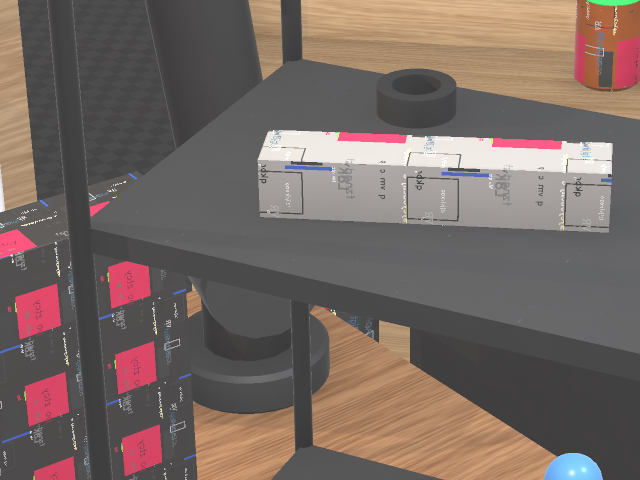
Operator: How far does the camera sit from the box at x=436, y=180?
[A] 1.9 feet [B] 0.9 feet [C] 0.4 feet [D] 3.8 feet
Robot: [D] 3.8 feet
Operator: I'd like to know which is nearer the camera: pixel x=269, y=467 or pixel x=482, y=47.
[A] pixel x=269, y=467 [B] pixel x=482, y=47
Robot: [A] pixel x=269, y=467
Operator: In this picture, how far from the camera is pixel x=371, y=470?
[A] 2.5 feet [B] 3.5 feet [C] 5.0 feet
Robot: [C] 5.0 feet
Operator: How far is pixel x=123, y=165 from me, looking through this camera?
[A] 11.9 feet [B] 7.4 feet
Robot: [A] 11.9 feet
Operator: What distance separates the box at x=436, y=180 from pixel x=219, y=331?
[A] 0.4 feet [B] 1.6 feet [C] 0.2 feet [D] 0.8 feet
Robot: [B] 1.6 feet
